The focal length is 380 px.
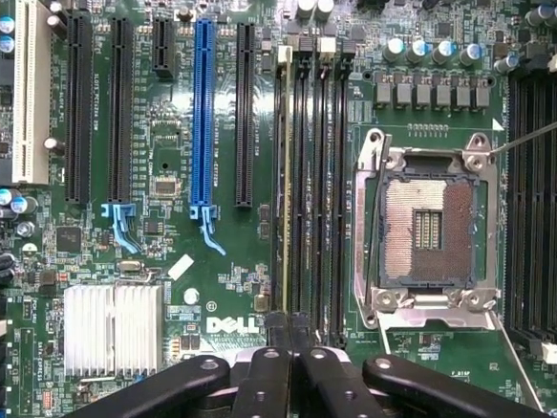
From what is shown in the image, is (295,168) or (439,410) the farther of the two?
(295,168)

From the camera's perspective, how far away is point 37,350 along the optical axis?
7.27 inches

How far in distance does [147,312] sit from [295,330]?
8.0cm

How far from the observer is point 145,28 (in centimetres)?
18.8

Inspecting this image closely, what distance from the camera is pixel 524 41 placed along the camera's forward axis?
0.20 m

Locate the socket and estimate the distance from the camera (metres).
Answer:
(427, 226), 0.197 metres

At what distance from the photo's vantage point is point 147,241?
188 mm

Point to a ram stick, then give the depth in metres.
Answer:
[283, 187], 0.190 metres

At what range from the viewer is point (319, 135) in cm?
19.2

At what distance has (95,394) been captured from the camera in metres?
0.19

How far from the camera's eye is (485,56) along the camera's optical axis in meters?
0.20

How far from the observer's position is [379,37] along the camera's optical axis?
0.20m

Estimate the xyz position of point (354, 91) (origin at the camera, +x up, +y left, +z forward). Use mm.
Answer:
(61, -40, 196)

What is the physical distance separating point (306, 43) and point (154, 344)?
0.16 metres

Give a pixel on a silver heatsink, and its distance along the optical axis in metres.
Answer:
(113, 328), 0.177 metres

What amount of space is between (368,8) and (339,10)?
0.01 metres

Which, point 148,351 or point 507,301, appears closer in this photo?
point 148,351

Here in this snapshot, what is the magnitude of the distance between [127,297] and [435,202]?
161 mm

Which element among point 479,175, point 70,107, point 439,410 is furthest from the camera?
point 479,175

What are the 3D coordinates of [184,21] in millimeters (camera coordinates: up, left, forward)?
(96, 48, 190)
